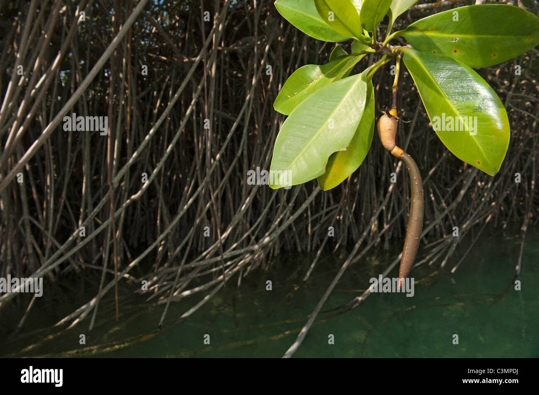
Q: With the gripper opened to 27 millimetres, will the brown bud at (387, 131) fit between the fingers? Format: JSON
A: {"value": true}
Q: longest dimension the brown bud at (387, 131)
(in millimetres) Format: JSON
A: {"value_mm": 33}
Q: What size is the leaf with hole at (318, 131) along its longest edge? (in millimetres) Format: JSON
A: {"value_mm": 138}
Q: How long do you think the glossy green leaf at (461, 109) is? (in millimetres) Format: JSON
A: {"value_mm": 136}
Q: check: width of the leaf with hole at (318, 131) < 30 millimetres? Format: JSON
A: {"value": false}
Q: Is the glossy green leaf at (461, 109)'s width under 33 millimetres? Format: JSON
A: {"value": false}
Q: How far from the camera would you say the brown bud at (387, 131) is? (in millimetres) Format: JSON
A: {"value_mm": 452}
